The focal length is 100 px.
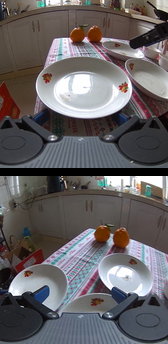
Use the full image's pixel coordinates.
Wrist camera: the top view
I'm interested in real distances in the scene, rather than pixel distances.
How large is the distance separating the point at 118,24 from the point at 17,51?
4.367 feet

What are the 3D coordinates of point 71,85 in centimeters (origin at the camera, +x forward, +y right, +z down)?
(20.1, -2.6, 0.3)

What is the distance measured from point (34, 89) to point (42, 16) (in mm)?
842

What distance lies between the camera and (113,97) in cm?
17.5

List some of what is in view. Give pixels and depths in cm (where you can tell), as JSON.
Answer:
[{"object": "wok", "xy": [163, 14]}, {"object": "plate", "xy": [83, 86], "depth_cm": 20.1}, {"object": "patterned cloth", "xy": [76, 51], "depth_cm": 36.3}]

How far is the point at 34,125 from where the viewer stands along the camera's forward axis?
0.073 meters

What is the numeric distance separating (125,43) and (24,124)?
674 mm

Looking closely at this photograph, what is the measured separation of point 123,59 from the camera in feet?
1.002

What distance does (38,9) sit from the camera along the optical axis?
706 millimetres

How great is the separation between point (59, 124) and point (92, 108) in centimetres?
6.1

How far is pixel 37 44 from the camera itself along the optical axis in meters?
0.982

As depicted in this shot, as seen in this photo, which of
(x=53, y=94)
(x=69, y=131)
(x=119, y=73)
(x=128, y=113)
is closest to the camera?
(x=69, y=131)

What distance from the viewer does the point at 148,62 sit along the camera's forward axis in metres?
0.268

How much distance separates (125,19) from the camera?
3.266 feet

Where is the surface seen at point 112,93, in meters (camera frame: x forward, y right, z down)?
(0.185, 0.056, 0.018)

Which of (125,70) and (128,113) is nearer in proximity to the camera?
(128,113)

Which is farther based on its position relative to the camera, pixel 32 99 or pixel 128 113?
pixel 32 99

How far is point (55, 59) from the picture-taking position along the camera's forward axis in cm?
30.8
